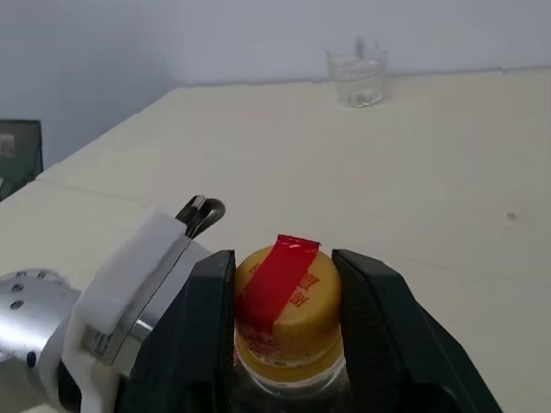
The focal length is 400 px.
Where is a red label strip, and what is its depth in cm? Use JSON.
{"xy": [265, 296], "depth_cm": 8.8}
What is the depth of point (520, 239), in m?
0.288
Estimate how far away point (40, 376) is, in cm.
17.1
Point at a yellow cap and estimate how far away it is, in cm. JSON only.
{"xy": [302, 344], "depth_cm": 8.6}
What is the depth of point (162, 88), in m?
0.868
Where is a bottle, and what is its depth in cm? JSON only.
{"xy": [286, 367], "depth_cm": 9.4}
